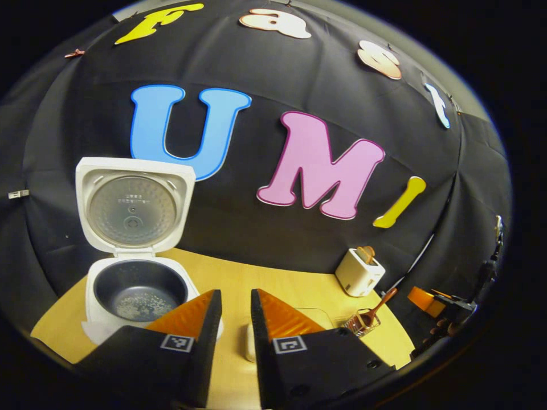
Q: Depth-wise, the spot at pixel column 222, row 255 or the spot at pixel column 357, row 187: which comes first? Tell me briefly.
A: The spot at pixel column 357, row 187 is in front.
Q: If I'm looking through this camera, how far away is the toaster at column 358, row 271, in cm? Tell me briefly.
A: 65.2 cm, roughly.
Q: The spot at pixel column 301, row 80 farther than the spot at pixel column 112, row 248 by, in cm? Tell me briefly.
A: My estimate is 10.0 cm.
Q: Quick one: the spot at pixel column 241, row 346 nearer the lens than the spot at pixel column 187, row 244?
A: Yep.
